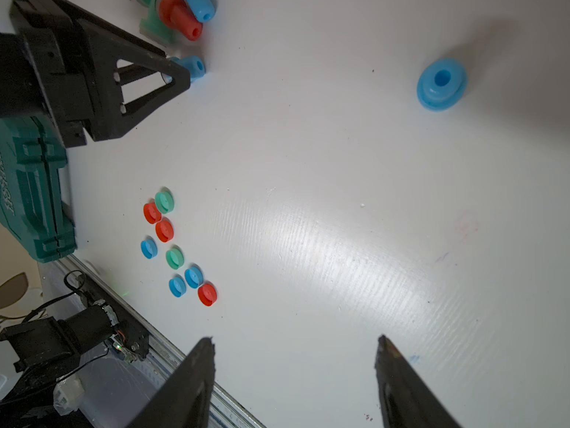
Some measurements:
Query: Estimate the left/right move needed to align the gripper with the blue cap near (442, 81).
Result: 81 mm to the right
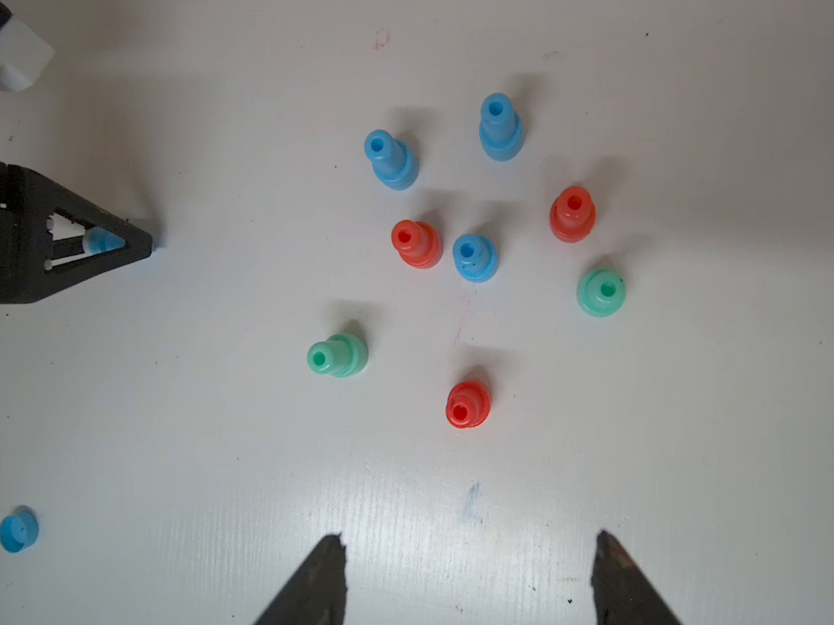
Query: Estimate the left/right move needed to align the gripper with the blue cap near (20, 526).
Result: 330 mm to the left
